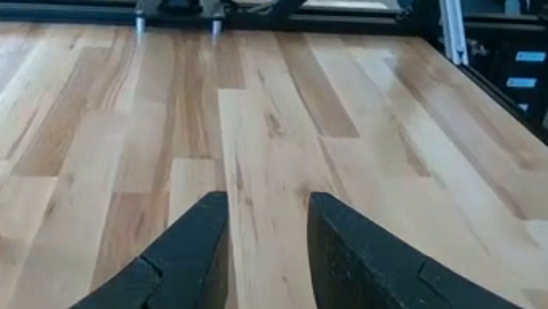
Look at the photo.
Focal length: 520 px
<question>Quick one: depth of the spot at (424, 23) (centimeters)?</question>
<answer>The spot at (424, 23) has a depth from the camera of 78.4 cm.</answer>
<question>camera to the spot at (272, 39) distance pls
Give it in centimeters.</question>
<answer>The estimated depth of the spot at (272, 39) from the camera is 72.3 cm.</answer>
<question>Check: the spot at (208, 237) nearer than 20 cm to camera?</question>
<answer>yes</answer>
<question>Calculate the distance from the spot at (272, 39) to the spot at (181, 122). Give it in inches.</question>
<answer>In the real scene, the spot at (272, 39) and the spot at (181, 122) are separated by 10.9 in, point to point.</answer>
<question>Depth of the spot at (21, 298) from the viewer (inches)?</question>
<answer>The spot at (21, 298) appears at a camera distance of 11.6 in.</answer>
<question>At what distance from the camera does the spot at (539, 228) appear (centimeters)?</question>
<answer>The distance between the lens and the spot at (539, 228) is 41.0 cm.</answer>
